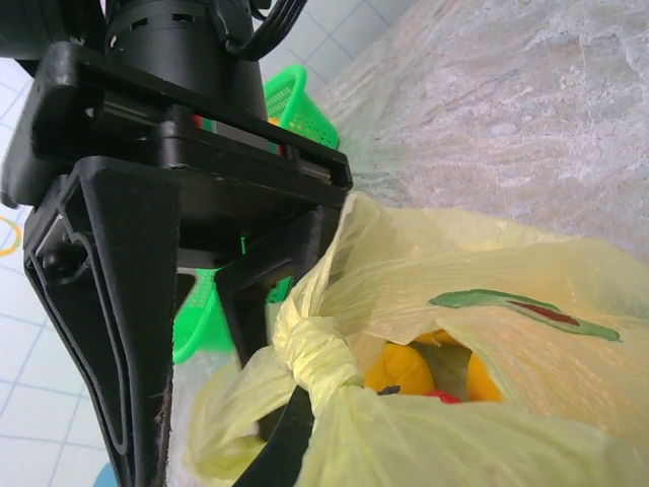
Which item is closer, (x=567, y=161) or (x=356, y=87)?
(x=567, y=161)

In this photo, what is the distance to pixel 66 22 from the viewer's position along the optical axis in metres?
0.139

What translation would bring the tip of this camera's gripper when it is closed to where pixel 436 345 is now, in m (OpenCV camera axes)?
(0.074, 0.034, 0.169)

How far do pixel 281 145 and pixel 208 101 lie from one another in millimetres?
26

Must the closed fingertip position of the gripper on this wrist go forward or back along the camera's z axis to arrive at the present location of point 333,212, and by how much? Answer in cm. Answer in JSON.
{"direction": "forward", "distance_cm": 3.8}

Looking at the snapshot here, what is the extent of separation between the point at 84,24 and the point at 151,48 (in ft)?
0.146

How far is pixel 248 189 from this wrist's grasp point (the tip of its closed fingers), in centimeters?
5.6

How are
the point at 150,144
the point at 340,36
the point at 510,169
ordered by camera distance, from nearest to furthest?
the point at 150,144, the point at 510,169, the point at 340,36

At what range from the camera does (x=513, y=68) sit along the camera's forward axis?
33.5cm

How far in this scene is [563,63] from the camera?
0.978ft

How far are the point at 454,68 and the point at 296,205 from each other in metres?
0.346

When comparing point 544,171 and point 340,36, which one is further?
point 340,36

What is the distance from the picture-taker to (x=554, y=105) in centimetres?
28.9

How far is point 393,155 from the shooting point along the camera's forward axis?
416mm

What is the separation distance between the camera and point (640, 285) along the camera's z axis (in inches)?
7.66

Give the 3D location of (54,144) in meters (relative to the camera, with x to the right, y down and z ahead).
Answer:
(-0.068, -0.026, 0.100)

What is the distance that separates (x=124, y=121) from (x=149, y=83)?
1.1cm

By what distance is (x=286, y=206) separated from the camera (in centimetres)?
12.8

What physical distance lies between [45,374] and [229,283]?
0.543 meters

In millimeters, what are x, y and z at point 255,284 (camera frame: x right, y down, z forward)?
(-26, 15, 152)

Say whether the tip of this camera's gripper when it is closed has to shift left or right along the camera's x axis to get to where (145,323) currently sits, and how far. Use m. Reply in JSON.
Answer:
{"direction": "left", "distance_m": 0.041}

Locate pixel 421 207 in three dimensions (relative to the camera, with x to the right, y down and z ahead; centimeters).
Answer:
(8.6, -3.3, 35.1)

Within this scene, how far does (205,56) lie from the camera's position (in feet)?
0.409

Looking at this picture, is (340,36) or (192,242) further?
(340,36)

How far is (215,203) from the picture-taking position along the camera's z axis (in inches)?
4.67

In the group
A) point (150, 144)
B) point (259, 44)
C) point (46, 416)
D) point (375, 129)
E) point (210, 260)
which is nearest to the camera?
point (150, 144)

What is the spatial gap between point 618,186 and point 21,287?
2.287ft
